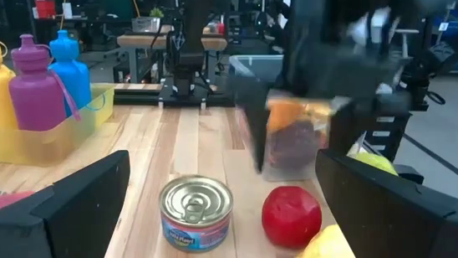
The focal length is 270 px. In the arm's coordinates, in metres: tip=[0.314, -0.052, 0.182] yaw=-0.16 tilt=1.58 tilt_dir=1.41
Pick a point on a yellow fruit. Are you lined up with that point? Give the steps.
Yellow fruit: pixel (333, 245)
Going straight down, the gripper lands: below the image
Gap right in the image ≈ 0.105 m
Gap up in the image ≈ 0.082 m
Image right, in the arm's axes = (cos(yaw), sin(yaw)) = (cos(-0.16), sin(-0.16)) = (0.987, -0.159)
Image up, in the arm's axes = (-sin(yaw), cos(yaw)) = (0.159, 0.987)
Move = gap right * image right + gap up * image up = 0.105 * (0.987, -0.159) + 0.082 * (0.159, 0.987) = (0.117, 0.064) m
New position = tip + move = (0.314, -0.052) + (0.117, 0.064) = (0.431, 0.012) m
Length of the move = sqrt(0.117^2 + 0.064^2) = 0.133 m
Lined up (within 0.02 m)? 0.133 >= 0.02, so no
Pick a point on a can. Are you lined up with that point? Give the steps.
Can: pixel (196, 198)
Going straight down, the gripper lands: below the image
Gap right in the image ≈ -0.014 m
Gap up in the image ≈ 0.164 m
Image right, in the arm's axes = (cos(yaw), sin(yaw)) = (cos(-0.16), sin(-0.16)) = (0.987, -0.159)
Image up, in the arm's axes = (-sin(yaw), cos(yaw)) = (0.159, 0.987)
Move = gap right * image right + gap up * image up = -0.014 * (0.987, -0.159) + 0.164 * (0.159, 0.987) = (0.012, 0.164) m
New position = tip + move = (0.314, -0.052) + (0.012, 0.164) = (0.326, 0.112) m
Length of the move = sqrt(0.012^2 + 0.164^2) = 0.164 m
Lined up (within 0.02 m)? 0.164 >= 0.02, so no
